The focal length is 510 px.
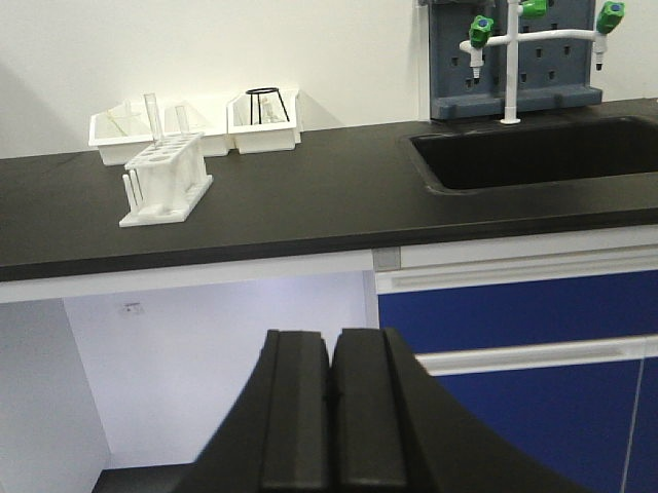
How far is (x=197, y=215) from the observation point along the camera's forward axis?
32.05 inches

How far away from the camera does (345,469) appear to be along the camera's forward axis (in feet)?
0.252

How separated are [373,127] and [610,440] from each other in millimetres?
860

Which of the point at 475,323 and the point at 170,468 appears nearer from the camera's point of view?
the point at 475,323

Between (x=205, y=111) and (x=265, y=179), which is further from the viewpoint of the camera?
(x=205, y=111)

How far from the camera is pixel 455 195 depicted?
2.564 feet

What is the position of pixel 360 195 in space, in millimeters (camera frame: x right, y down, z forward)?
(51, -57, 825)

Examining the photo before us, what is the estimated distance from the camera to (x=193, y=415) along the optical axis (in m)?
1.267

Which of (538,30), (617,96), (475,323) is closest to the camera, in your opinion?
(475,323)

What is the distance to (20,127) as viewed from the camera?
1383 mm

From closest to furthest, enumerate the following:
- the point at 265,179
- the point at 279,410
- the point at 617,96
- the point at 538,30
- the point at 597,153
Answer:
the point at 279,410 → the point at 265,179 → the point at 597,153 → the point at 538,30 → the point at 617,96

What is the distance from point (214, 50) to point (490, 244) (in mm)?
938

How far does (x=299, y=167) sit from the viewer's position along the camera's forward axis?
40.27 inches

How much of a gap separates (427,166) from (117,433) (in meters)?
1.013

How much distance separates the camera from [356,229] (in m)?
0.694

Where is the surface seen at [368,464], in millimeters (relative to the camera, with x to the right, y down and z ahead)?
(6, 36, 78)

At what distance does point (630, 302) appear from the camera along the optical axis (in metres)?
0.739

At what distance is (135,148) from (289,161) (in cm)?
37.8

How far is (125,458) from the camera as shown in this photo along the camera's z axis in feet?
4.326

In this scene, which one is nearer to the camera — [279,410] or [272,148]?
[279,410]

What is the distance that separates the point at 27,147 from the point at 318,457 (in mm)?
1585

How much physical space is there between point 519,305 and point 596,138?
623 mm

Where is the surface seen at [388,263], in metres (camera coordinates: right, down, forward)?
(0.083, 0.046, 0.713)
